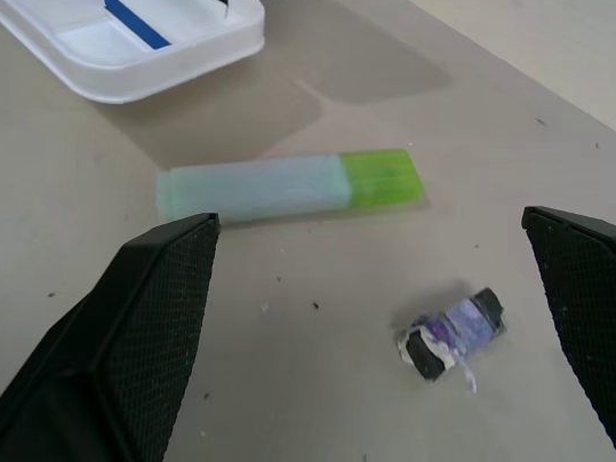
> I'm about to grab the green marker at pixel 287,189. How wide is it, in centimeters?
2.5cm
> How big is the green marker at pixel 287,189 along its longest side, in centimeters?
10.8cm
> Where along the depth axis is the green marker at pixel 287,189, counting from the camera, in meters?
0.180m
